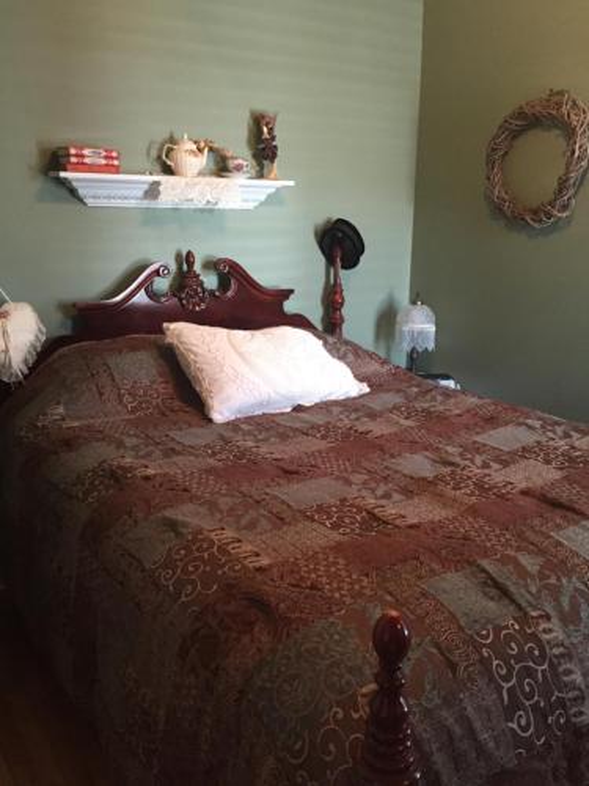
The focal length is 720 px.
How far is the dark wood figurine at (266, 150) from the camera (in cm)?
315.1
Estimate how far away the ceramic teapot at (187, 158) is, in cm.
287.5
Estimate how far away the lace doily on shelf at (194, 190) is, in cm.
290.8
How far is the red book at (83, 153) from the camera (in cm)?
265.6
